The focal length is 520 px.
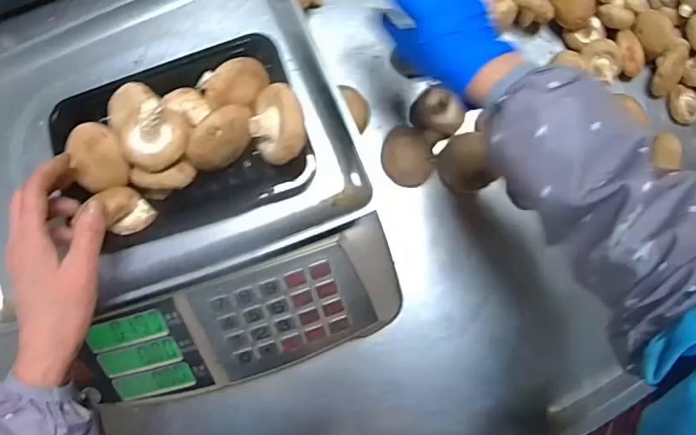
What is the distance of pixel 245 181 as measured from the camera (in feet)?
1.264

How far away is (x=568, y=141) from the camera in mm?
301

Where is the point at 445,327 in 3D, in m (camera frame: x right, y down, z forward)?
(0.098, 0.108, 0.498)

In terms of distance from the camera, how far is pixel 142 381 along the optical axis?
1.393 ft

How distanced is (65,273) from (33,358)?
0.060 m

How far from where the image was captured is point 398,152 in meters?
0.483

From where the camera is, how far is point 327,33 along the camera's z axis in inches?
20.11

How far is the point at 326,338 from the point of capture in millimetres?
445

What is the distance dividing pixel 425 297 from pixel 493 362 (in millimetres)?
106

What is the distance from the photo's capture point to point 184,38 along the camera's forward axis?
15.56 inches

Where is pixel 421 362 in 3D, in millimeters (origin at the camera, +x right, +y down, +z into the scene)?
(75, 142, 496)

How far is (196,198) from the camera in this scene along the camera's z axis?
1.249ft

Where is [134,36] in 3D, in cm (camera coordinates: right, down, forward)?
(-18.0, -15.3, 39.9)

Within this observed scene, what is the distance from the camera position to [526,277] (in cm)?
50.2
